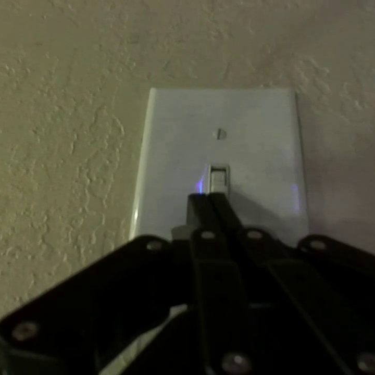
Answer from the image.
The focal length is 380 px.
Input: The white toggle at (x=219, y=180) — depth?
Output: 19.0cm
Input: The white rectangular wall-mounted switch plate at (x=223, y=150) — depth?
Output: 20.2cm
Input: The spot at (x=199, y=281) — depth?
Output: 9.7cm
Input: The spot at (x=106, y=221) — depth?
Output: 18.7cm
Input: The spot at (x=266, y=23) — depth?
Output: 24.8cm
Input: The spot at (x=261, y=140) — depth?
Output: 20.5cm
